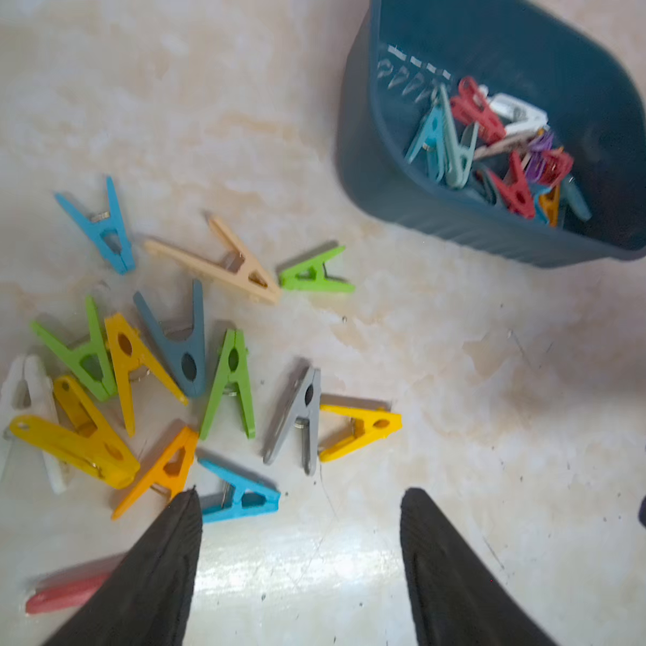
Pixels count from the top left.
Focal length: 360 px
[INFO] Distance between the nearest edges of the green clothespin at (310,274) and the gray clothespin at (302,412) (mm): 44
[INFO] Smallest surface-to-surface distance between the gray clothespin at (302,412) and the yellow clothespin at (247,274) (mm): 40
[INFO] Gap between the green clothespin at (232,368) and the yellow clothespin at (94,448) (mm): 32
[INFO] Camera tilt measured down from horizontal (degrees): 64
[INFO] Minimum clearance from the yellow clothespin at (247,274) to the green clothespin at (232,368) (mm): 20
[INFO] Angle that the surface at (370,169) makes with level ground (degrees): 80
